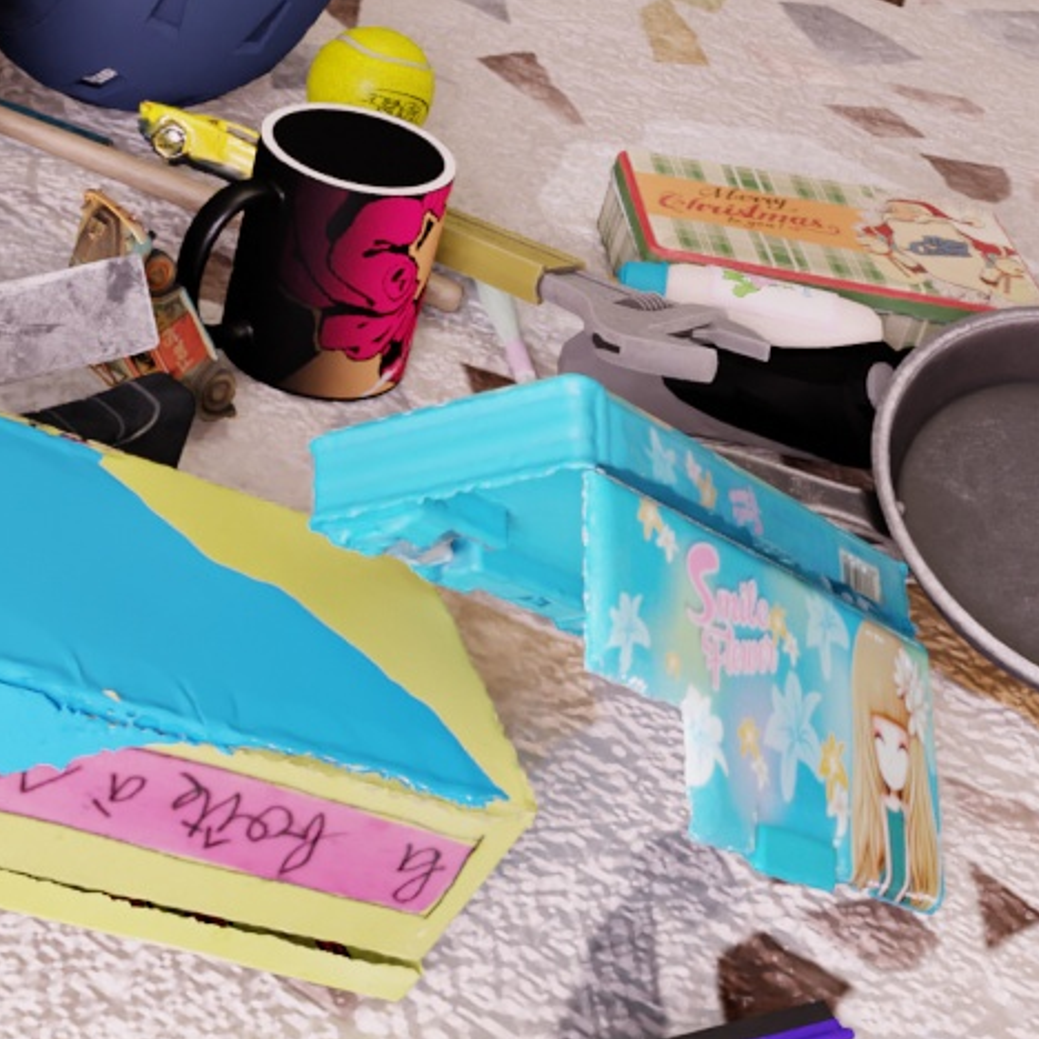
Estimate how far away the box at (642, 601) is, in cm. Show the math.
Edge pixels: (309, 444), (942, 817)
Real span ≈ 21.7 cm
Apparent span = √((942 - 309)² + (817 - 444)²) = 735 px
Focal length ≈ 2040 px
Distance from the camera = focal length · real span / apparent span = 2040 · 21.7 / 735 = 60.2 cm
